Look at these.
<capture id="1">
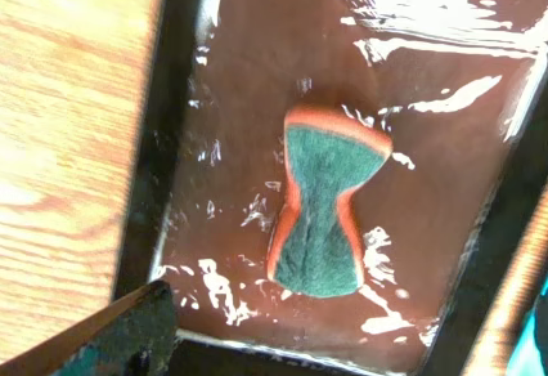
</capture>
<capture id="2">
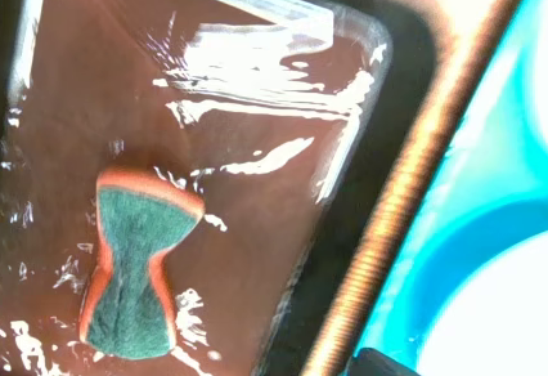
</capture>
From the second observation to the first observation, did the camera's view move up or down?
down
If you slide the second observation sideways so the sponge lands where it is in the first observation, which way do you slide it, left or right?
right
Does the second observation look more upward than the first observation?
yes
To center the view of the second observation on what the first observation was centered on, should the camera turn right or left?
left
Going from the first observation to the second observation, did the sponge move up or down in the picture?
down
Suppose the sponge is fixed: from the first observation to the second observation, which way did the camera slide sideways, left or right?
right
